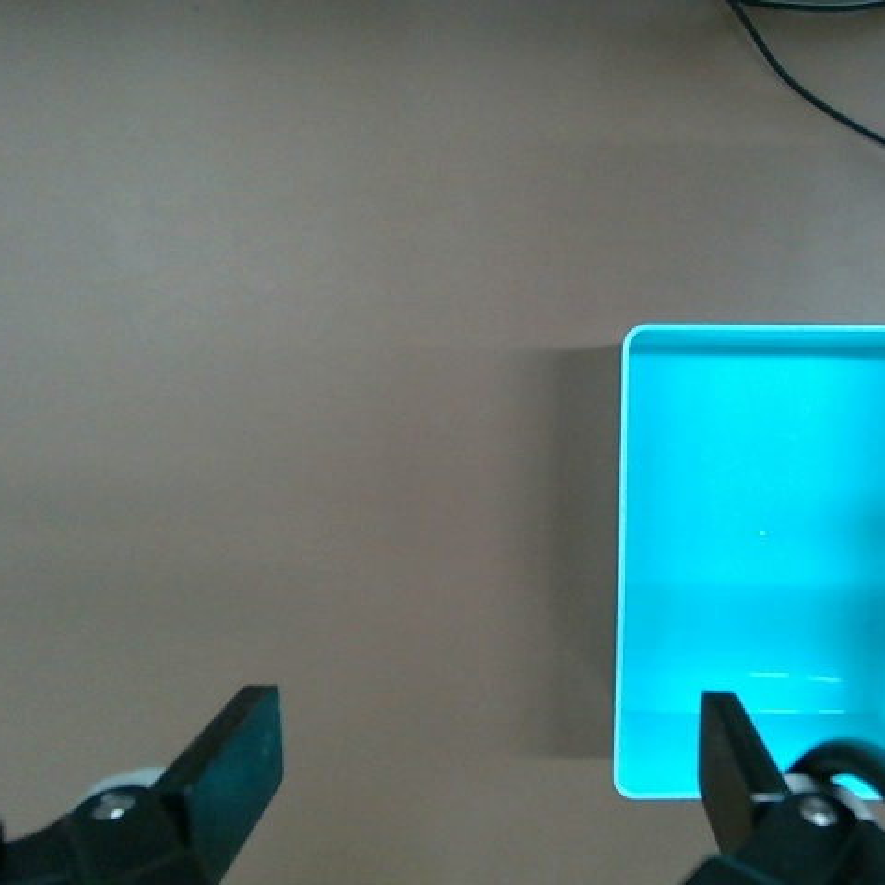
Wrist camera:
the blue box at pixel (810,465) approach depth from the gripper tips ... 39.1 centimetres.
left or right from the gripper to the blue box ... Right.
